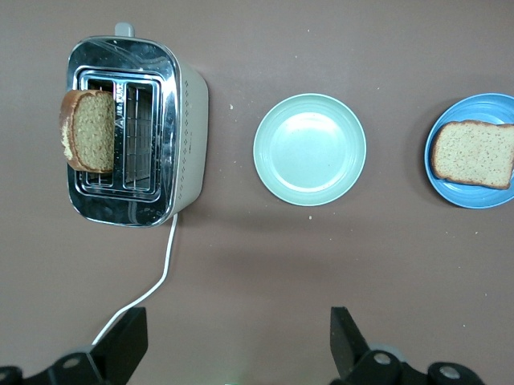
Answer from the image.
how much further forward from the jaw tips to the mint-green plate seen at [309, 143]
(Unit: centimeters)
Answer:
Something like 41.2 centimetres.
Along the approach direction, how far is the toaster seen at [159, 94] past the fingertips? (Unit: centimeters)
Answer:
The toaster: 24.6 centimetres.
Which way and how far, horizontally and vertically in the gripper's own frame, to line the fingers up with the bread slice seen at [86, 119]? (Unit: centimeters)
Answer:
The gripper should go 20.3 centimetres to the left and 13.6 centimetres up.
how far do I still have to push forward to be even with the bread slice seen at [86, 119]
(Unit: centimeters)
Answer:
22.8 centimetres ahead.
